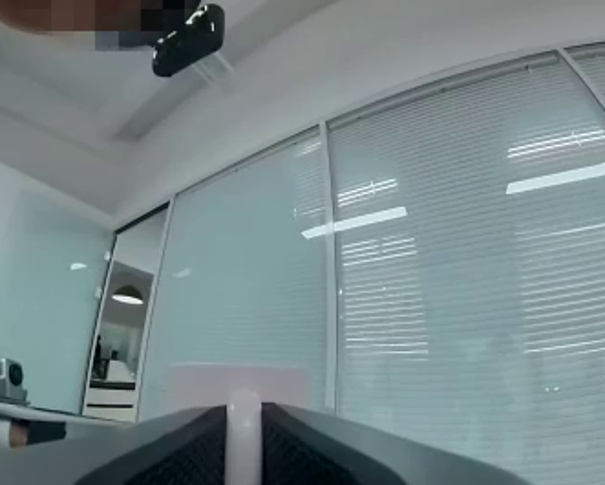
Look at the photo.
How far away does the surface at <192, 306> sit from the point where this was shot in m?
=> 1.39 m
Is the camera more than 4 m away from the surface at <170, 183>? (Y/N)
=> N
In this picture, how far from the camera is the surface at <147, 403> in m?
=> 1.29 m
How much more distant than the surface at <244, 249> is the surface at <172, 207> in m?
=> 0.56 m
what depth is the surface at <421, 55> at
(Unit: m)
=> 1.27 m
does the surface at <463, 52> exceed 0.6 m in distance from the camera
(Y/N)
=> Y
